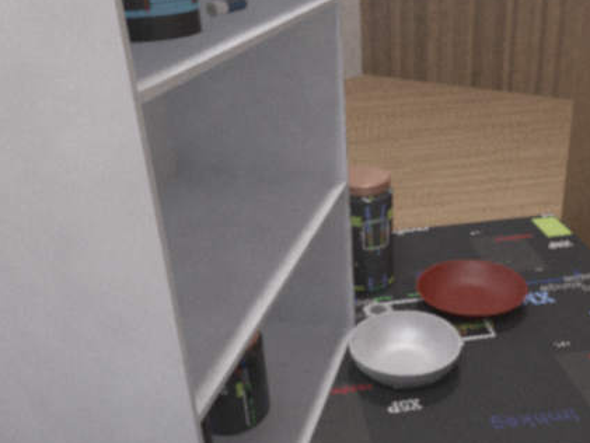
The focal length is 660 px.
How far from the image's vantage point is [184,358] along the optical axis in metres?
0.351

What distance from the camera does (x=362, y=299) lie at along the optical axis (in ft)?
2.718

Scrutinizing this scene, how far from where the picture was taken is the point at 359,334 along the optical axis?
0.709m

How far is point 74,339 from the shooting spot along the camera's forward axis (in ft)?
1.199

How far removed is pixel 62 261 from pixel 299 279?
0.432 m

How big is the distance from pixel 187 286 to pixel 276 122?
0.785 ft

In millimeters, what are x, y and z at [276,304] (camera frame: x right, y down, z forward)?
(-21, 98, 780)

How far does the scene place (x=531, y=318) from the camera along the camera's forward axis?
75.6 cm

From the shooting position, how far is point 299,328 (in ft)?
2.527

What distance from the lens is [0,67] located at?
307mm

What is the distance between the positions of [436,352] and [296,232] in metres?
0.231

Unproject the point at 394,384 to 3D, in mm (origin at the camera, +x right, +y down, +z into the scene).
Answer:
(98, 161, 641)

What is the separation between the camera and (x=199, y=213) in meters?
0.638
